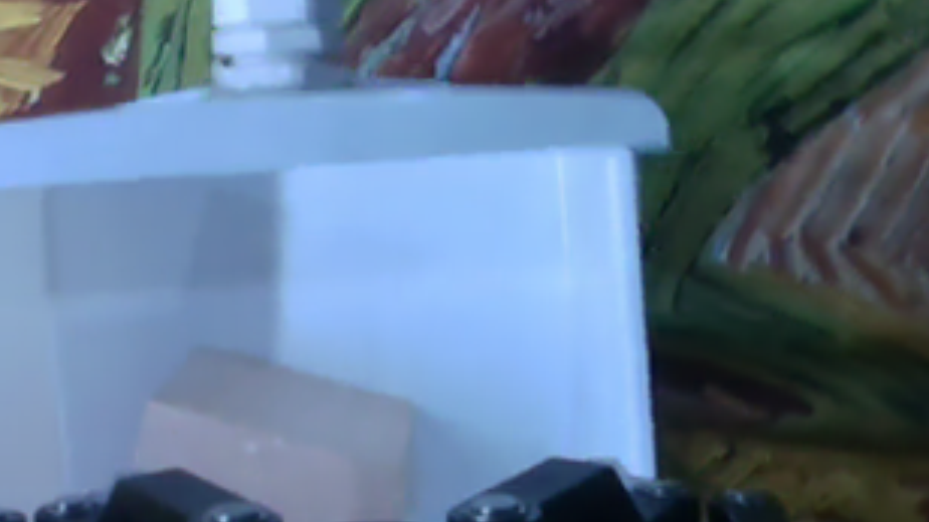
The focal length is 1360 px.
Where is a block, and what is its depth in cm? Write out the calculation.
Location: (282, 432)
Edge pixels: (145, 410), (409, 484)
Span in the image = sqrt((409 - 145)^2 + (484 - 410)^2) = 274 px
True span: about 6.3 cm
Depth = focal length * true span / span in the image = 1360 * 6.3 / 274 = 31.3 cm
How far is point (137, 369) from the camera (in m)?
0.358
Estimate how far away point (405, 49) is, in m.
0.457
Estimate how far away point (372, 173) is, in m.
0.353
